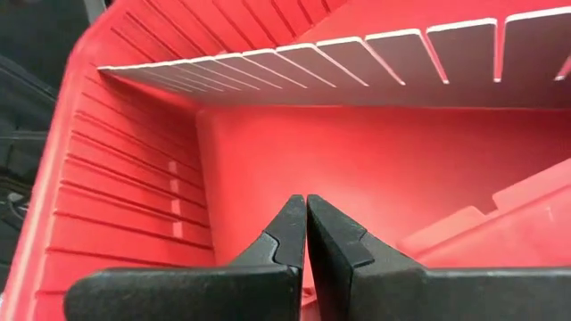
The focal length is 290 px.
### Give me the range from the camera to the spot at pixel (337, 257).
2.6 inches

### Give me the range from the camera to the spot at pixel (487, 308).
1.4 inches

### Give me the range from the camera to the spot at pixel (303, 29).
13.9 inches

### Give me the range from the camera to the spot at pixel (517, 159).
7.1 inches

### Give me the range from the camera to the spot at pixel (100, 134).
9.7 inches

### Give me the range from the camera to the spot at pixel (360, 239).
2.8 inches

